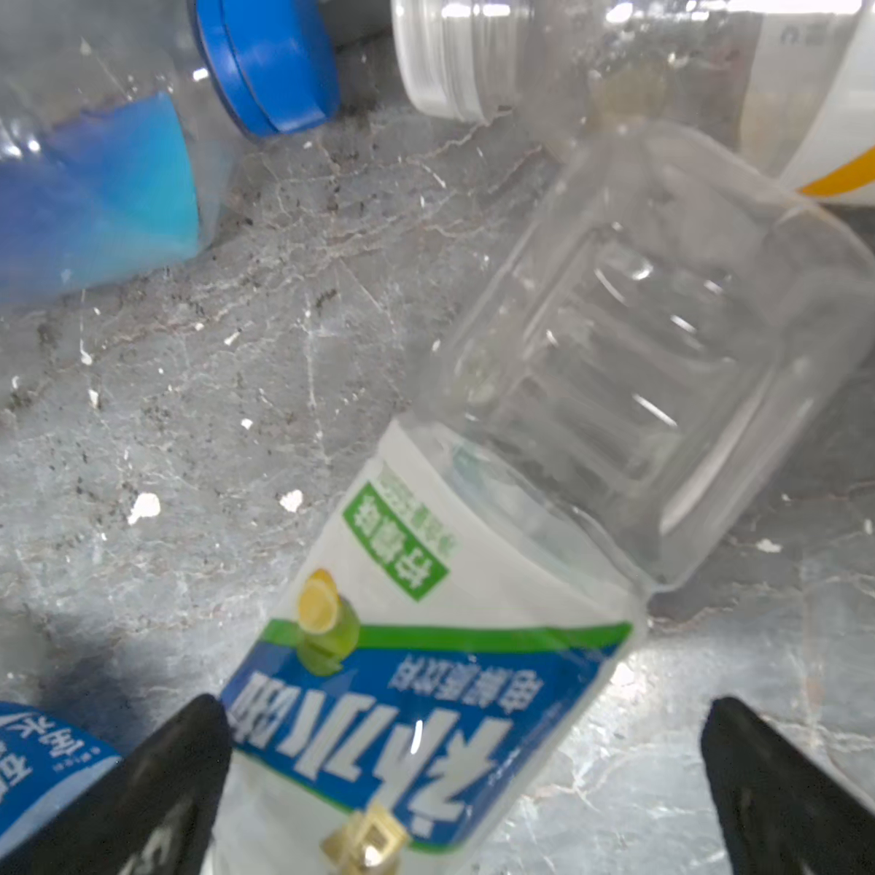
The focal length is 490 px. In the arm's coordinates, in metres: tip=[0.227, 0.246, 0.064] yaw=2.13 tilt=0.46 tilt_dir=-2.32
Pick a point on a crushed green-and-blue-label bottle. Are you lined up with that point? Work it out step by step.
Crushed green-and-blue-label bottle: at (480, 604)
Going straight down, the gripper lands at: (478, 717)
Error right in the picture ≈ 0.000 m
Error up in the picture ≈ 0.023 m
Picture right, in the arm's axes = (cos(yaw), sin(yaw)) = (cos(2.13), sin(2.13)) = (-0.531, 0.848)
Picture up, in the arm's axes = (-sin(yaw), cos(yaw)) = (-0.848, -0.531)
Move = error right × picture right + error up × picture up = 0.000 × (-0.531, 0.848) + 0.023 × (-0.848, -0.531) = (-0.020, -0.012) m
Goal = tip + move = (0.227, 0.246) + (-0.020, -0.012) = (0.207, 0.234) m
Length of the move = √((-0.020)² + (-0.012)²) = 0.023 m
Lined up (within 0.02 m)? 0.023 ≥ 0.02, so no
